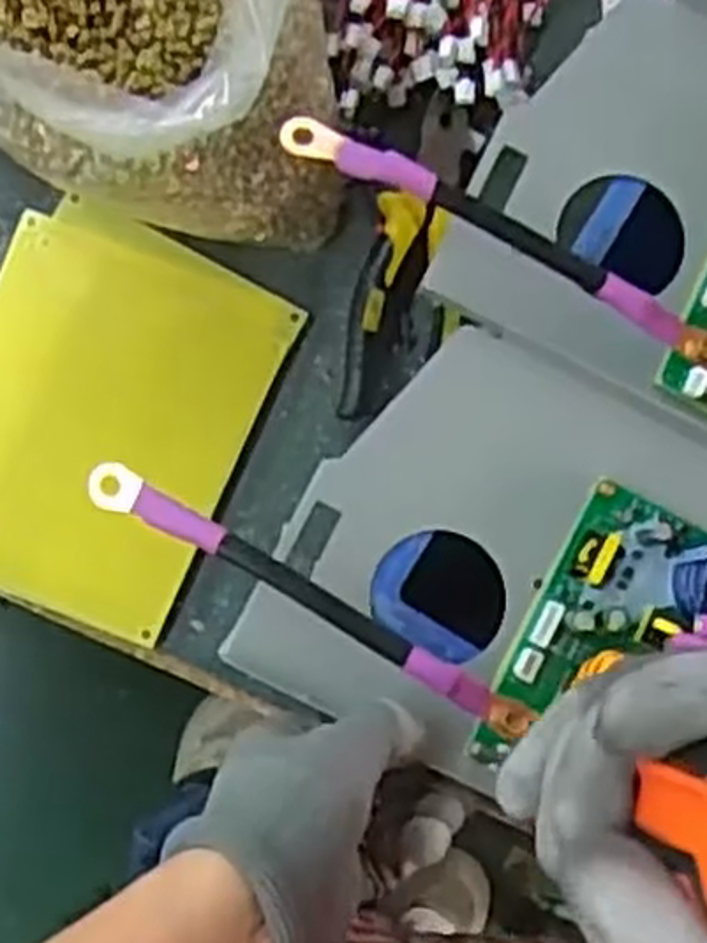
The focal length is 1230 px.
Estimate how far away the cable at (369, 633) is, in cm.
46.7
